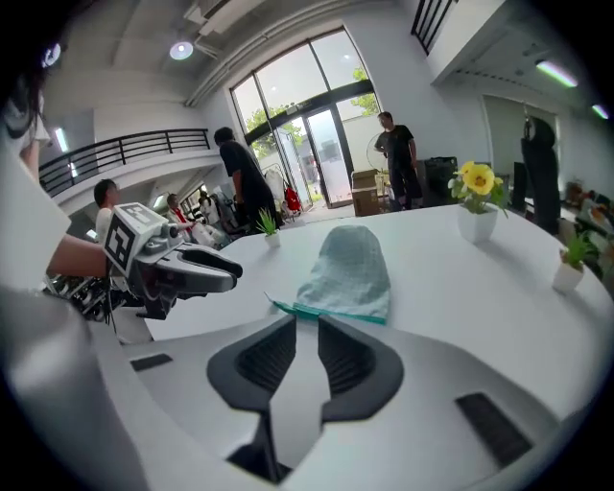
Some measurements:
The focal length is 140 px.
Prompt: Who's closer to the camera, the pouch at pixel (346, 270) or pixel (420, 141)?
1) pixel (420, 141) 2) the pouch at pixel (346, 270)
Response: 2) the pouch at pixel (346, 270)

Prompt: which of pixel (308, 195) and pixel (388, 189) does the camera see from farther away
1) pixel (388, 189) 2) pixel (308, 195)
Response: 2) pixel (308, 195)

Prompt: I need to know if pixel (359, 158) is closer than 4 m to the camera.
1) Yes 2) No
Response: 1) Yes

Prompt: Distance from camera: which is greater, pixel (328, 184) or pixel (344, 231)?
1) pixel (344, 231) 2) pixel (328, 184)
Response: 2) pixel (328, 184)

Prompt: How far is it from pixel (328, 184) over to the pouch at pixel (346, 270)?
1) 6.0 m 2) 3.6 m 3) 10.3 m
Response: 2) 3.6 m

